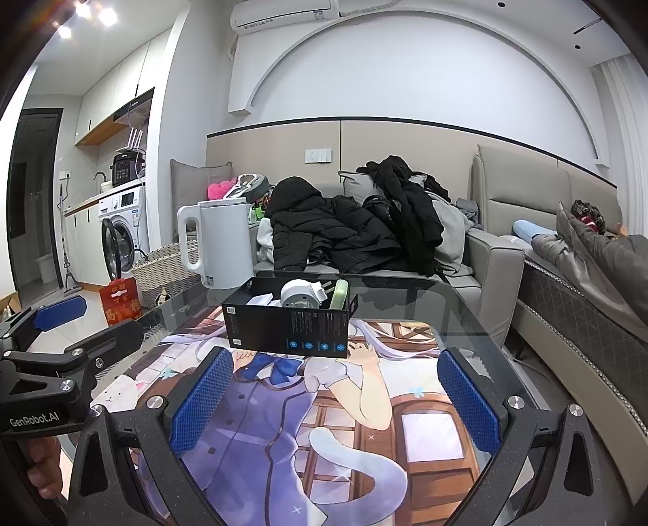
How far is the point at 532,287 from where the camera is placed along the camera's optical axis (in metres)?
0.827

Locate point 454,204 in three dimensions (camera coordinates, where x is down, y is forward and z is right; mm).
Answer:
(-477, 1395, 752)

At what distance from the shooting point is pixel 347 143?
4.598ft

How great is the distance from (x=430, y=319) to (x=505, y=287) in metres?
0.641

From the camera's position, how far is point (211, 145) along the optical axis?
4.895 feet

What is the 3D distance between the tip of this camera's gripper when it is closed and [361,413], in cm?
14.4

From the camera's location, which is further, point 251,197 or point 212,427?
point 251,197

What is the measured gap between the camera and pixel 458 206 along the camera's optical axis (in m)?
1.287

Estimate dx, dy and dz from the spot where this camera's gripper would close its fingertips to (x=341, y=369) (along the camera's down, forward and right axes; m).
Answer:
(0.076, 0.172, 0.006)

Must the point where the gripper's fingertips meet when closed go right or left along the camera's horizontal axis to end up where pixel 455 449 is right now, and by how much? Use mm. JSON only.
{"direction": "right", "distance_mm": 110}

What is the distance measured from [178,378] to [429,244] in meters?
0.878

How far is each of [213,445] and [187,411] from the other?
0.169 m

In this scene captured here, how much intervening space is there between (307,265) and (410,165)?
3.141 ft

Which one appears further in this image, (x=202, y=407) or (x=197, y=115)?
(x=197, y=115)

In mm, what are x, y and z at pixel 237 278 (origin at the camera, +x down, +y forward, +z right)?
(-5, 584, -243)

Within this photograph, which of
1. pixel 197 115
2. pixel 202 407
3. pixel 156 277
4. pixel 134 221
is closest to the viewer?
pixel 202 407

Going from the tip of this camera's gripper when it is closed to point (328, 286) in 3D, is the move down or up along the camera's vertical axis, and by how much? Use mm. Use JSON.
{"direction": "up", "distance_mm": 27}

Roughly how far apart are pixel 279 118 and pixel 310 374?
5.591ft

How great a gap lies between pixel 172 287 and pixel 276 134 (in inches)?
45.83

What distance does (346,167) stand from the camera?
1.450 metres

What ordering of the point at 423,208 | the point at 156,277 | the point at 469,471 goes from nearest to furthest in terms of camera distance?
the point at 469,471, the point at 423,208, the point at 156,277

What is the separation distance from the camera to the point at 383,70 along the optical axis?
4.011 ft

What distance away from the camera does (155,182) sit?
1092mm

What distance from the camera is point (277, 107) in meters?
1.391

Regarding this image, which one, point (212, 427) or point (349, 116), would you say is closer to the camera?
point (212, 427)

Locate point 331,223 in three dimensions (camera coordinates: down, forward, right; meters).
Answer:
(-0.257, 1.107, -0.019)

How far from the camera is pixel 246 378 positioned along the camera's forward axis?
0.273m
